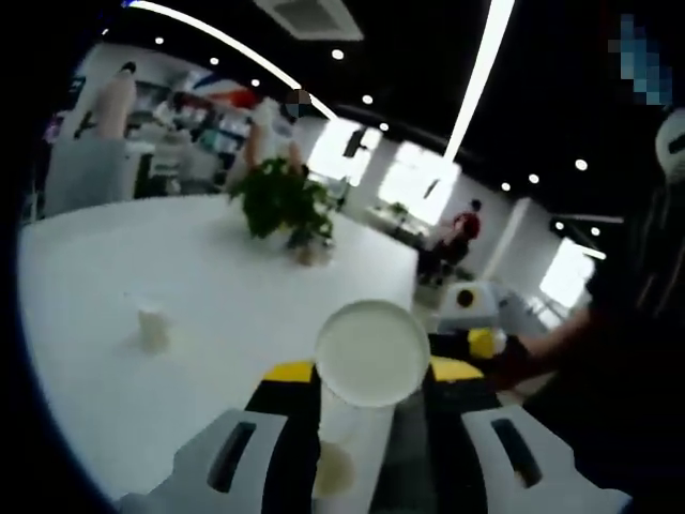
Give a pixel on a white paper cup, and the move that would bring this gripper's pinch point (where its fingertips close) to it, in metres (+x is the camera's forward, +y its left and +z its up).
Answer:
(373,353), offset (-0.029, -0.006, 0.011)

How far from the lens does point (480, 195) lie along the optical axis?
484.1 centimetres

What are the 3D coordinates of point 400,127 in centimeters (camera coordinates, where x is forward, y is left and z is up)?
(450.6, -79.2, 308.0)

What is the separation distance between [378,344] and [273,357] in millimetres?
372

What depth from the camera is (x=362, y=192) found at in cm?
541.0

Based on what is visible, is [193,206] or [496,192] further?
[496,192]

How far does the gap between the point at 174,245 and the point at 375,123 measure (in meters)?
5.71

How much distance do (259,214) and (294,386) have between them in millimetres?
715

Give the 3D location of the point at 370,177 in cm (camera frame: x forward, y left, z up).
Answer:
(530.7, -12.0, 210.2)

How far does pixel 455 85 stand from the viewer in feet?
7.75

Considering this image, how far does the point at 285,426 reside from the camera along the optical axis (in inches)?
2.19

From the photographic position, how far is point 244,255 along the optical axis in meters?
0.67

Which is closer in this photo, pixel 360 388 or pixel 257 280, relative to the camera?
pixel 360 388

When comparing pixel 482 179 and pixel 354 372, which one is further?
pixel 482 179

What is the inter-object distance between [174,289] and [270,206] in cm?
39.2

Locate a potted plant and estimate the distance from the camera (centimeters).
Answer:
(280, 203), 65.2 centimeters

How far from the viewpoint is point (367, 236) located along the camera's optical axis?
1.68 metres

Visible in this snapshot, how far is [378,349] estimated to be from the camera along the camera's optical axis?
0.317 feet

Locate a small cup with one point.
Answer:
(152,328)

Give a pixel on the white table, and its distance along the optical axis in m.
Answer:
(214, 289), 0.460 m

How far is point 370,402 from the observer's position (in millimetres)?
84
